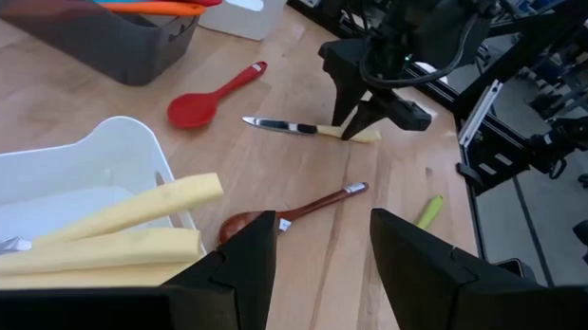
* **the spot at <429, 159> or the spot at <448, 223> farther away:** the spot at <429, 159>
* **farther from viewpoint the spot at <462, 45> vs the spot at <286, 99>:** the spot at <286, 99>
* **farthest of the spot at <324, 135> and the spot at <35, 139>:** the spot at <324, 135>
